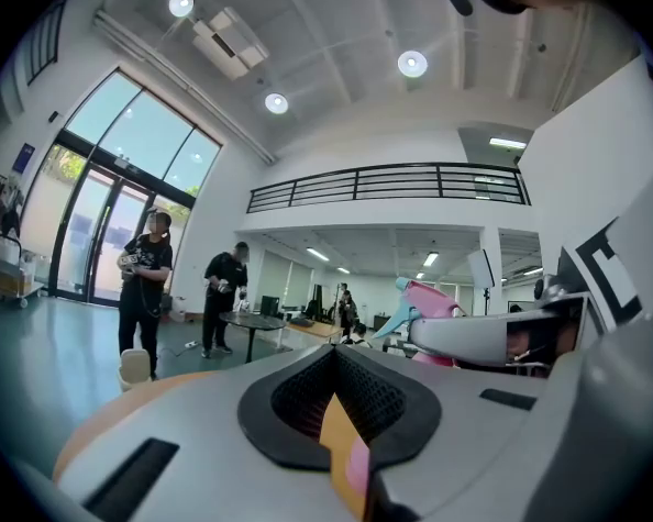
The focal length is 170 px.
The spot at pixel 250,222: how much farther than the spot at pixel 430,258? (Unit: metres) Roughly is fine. 0.4 metres
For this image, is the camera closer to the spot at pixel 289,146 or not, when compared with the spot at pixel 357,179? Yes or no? No
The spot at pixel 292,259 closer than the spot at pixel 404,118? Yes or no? No
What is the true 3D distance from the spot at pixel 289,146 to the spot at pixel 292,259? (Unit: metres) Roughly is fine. 3.4 metres
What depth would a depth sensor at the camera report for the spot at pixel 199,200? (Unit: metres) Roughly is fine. 2.7 metres
